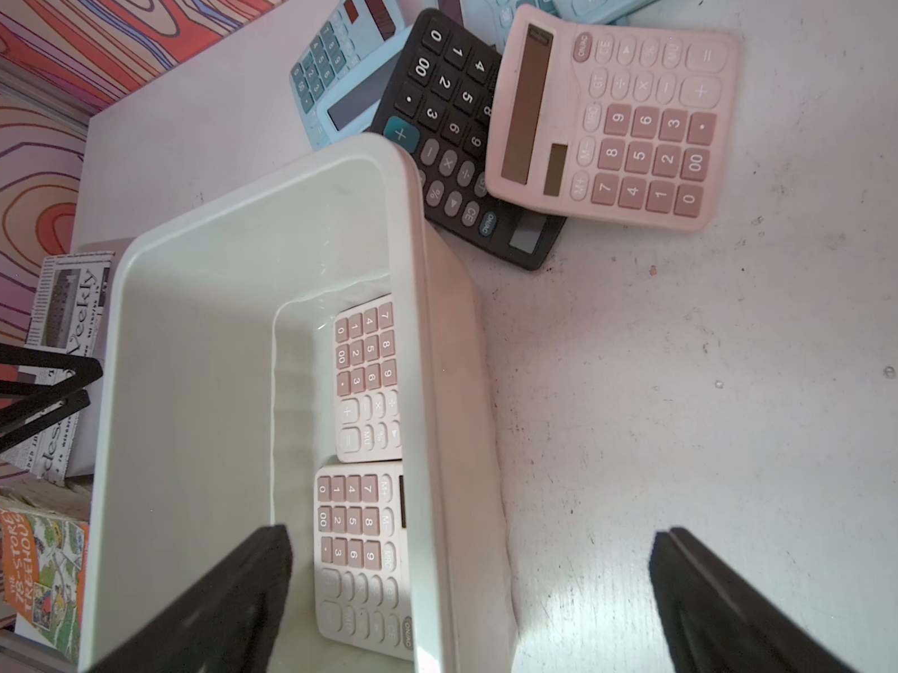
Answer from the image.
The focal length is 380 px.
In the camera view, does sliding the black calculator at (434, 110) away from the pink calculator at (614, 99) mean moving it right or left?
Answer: Left
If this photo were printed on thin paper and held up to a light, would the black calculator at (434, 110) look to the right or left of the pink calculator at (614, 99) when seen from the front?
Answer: Left
